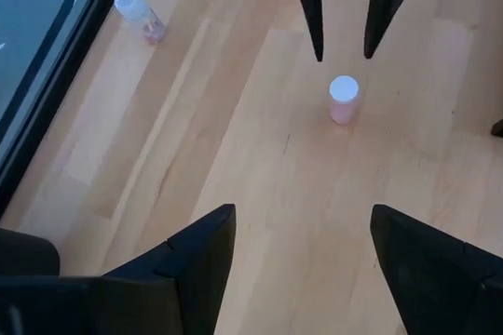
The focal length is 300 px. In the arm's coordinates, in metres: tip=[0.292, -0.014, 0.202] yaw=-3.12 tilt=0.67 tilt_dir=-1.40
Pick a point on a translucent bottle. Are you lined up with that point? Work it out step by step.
Translucent bottle: at (137, 13)
Where the gripper would land if it went straight down: (311, 251)
Error right in the picture ≈ -0.197 m
Error up in the picture ≈ 0.278 m
Picture right, in the arm's axes = (cos(yaw), sin(yaw)) = (cos(-3.12), sin(-3.12)) = (-1.000, -0.022)
Picture up, in the arm's axes = (-sin(yaw), cos(yaw)) = (0.022, -1.000)
Move = error right × picture right + error up × picture up = -0.197 × (-1.000, -0.022) + 0.278 × (0.022, -1.000) = (0.203, -0.274) m
New position = tip + move = (0.292, -0.014) + (0.203, -0.274) = (0.495, -0.288) m
Length of the move = √(0.203² + (-0.274)²) = 0.341 m
Lined up (within 0.02 m)? 0.341 ≥ 0.02, so no
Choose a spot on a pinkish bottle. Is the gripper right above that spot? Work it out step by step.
Pinkish bottle: at (344, 88)
Where the gripper would land if it went straight down: (311, 251)
Error right in the picture ≈ 0.038 m
Error up in the picture ≈ 0.144 m
Picture right, in the arm's axes = (cos(yaw), sin(yaw)) = (cos(-3.12), sin(-3.12)) = (-1.000, -0.022)
Picture up, in the arm's axes = (-sin(yaw), cos(yaw)) = (0.022, -1.000)
Move = error right × picture right + error up × picture up = 0.038 × (-1.000, -0.022) + 0.144 × (0.022, -1.000) = (-0.035, -0.145) m
New position = tip + move = (0.292, -0.014) + (-0.035, -0.145) = (0.257, -0.159) m
Length of the move = √((-0.035)² + (-0.145)²) = 0.149 m
Lined up (within 0.02 m)? 0.149 ≥ 0.02, so no
